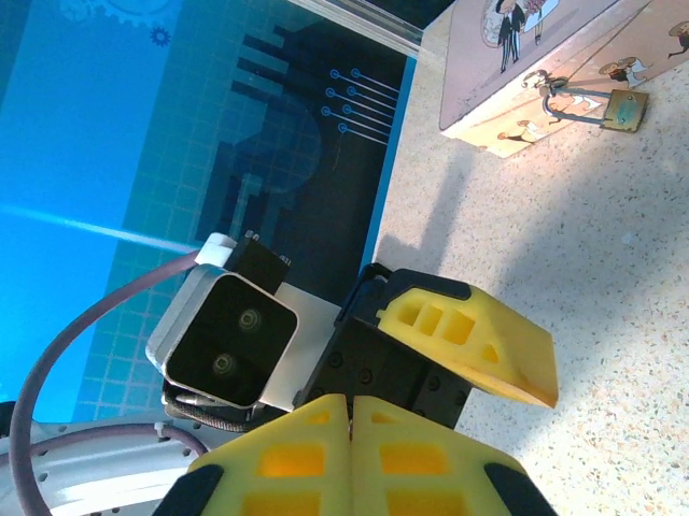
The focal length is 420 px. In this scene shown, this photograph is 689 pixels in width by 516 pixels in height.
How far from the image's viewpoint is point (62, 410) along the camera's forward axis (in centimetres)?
63.7

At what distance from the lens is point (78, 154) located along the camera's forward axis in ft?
2.128

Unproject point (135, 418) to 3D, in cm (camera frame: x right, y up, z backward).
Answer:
(-15.6, -11.6, -30.8)

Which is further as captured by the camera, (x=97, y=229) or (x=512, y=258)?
(x=97, y=229)

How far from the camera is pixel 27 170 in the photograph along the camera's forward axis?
2.050ft

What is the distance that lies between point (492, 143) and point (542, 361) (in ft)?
1.227

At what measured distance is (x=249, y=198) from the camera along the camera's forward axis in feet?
2.443

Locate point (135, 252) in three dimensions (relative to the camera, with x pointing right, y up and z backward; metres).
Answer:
(-0.342, 0.017, -0.679)

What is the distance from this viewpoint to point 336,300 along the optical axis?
810 millimetres

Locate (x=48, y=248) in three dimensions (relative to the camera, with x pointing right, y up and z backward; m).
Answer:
(-0.453, 0.021, -0.636)

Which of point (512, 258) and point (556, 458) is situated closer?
point (556, 458)

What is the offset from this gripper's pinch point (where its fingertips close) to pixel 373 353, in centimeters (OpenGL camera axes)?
(1.0, -0.4, -8.5)

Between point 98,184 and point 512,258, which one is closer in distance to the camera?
point 512,258

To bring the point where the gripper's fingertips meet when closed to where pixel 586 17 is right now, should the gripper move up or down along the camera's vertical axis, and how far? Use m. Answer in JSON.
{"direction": "up", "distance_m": 0.208}

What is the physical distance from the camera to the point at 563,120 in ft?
1.290

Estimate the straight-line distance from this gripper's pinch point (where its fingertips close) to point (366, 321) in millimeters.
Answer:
76

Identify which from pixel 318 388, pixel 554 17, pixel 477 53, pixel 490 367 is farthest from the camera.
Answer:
pixel 477 53

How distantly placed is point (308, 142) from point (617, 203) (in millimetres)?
560

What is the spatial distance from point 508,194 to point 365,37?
21.01 inches

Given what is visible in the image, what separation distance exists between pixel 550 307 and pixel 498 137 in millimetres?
184

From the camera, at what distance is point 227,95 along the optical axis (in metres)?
0.728

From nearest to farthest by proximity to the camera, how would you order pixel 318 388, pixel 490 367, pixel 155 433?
pixel 490 367 → pixel 318 388 → pixel 155 433

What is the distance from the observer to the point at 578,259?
35.4 cm

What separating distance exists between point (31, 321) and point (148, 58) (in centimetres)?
45.3

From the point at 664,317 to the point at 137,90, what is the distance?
751mm

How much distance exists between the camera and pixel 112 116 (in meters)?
0.665

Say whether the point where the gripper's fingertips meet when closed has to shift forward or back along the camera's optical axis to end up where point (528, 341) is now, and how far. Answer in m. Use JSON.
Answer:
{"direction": "forward", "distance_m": 0.034}
